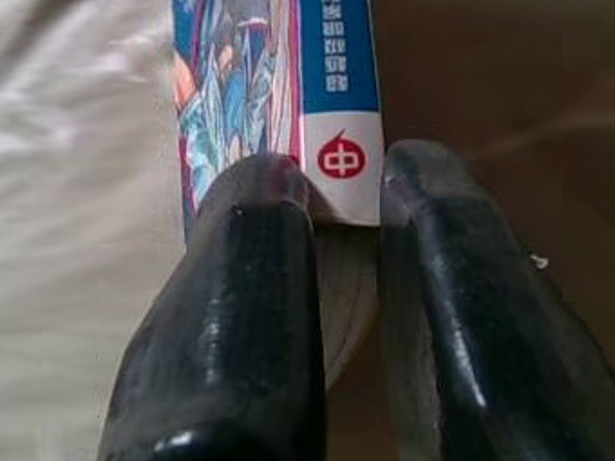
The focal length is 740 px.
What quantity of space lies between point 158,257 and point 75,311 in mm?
42

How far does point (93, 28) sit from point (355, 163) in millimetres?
257

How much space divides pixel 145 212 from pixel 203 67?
62 millimetres

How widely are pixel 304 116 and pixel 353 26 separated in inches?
0.69

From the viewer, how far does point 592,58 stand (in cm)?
20.1

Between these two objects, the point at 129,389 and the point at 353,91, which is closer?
the point at 129,389

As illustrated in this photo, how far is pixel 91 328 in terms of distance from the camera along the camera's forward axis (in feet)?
0.897

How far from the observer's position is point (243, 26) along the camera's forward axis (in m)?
0.187

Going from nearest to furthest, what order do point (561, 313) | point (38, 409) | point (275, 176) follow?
point (561, 313)
point (275, 176)
point (38, 409)

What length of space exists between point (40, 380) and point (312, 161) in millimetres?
213

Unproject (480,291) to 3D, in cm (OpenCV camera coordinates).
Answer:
(1.5, 0.5, 6.4)

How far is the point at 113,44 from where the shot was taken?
312mm

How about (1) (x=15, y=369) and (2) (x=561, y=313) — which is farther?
(1) (x=15, y=369)

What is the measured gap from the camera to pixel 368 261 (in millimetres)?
105

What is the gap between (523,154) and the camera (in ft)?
0.667

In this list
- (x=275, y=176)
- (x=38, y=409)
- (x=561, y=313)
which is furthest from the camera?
(x=38, y=409)

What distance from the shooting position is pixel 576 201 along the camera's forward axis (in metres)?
0.194

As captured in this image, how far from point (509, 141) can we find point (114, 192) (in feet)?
0.514

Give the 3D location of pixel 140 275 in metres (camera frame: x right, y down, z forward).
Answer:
(-0.061, 0.016, 0.268)

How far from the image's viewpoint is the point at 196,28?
268 mm

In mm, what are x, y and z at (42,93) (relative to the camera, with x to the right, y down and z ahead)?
(-121, -63, 326)

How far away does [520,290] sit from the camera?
64mm

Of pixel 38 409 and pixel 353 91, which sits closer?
pixel 353 91
